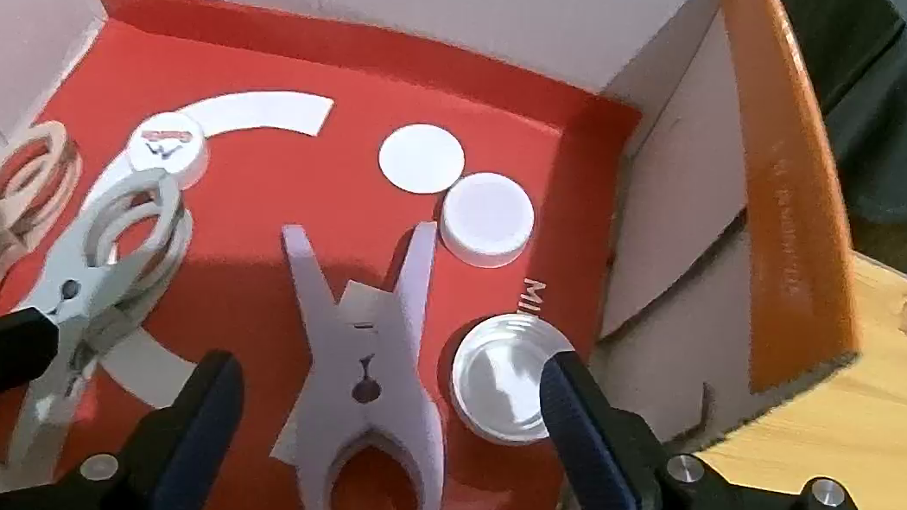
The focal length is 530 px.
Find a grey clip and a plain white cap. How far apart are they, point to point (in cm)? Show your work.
Grey clip: pixel (95, 277), depth ≈ 14.7 cm
Plain white cap: pixel (485, 218), depth ≈ 17.3 cm
Offset across the image ≈ 12.4 cm
Depth offset = 17.3 − 14.7 = 2.6 cm
Distance = √(offset across the image² + depth offset²) = √(12.4² + 2.6²) = 12.7 cm
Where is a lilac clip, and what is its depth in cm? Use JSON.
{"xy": [371, 389], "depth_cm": 13.6}
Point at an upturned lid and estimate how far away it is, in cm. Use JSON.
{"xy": [505, 380], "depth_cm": 14.9}
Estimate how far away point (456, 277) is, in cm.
17.5
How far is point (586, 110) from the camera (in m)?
0.192
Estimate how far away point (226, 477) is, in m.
0.137
